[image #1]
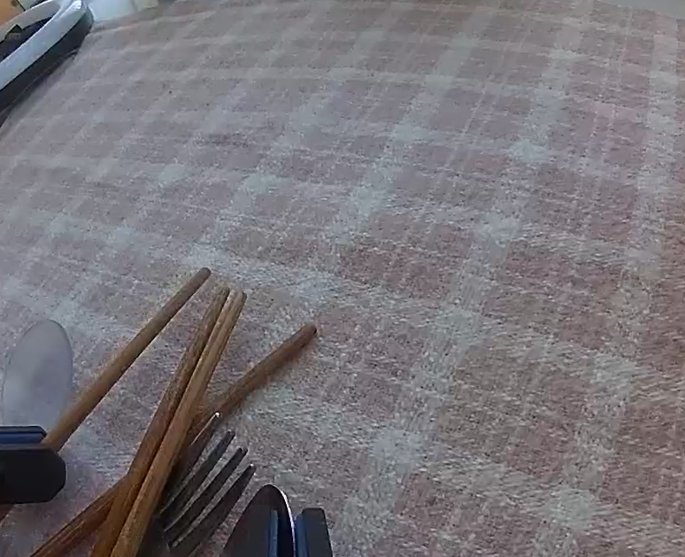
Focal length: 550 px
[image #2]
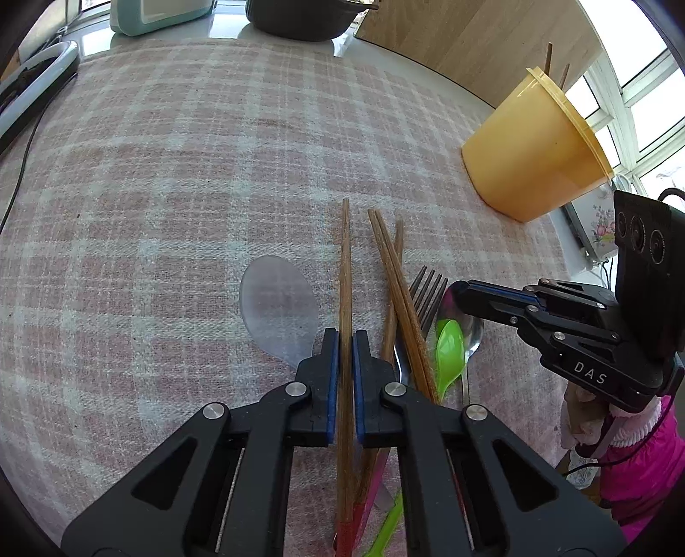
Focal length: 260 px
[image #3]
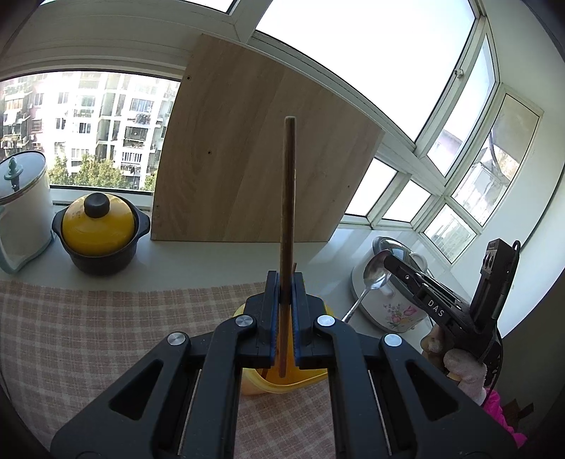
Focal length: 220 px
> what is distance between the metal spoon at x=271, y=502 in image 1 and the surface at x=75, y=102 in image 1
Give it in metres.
roughly 0.317m
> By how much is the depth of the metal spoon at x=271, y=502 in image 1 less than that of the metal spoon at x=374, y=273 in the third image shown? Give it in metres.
0.136m
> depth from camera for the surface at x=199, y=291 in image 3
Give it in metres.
roughly 0.373m
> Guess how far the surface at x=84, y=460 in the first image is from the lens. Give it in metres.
roughly 0.157m
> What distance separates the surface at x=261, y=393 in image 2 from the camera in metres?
roughly 0.109m
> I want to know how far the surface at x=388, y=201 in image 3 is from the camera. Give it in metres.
roughly 0.968m
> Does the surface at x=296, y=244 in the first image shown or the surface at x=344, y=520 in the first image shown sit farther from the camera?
the surface at x=296, y=244 in the first image shown
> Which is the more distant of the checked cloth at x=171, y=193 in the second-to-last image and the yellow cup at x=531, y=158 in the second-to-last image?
the yellow cup
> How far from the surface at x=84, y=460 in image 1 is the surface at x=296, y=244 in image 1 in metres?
roughly 0.102m
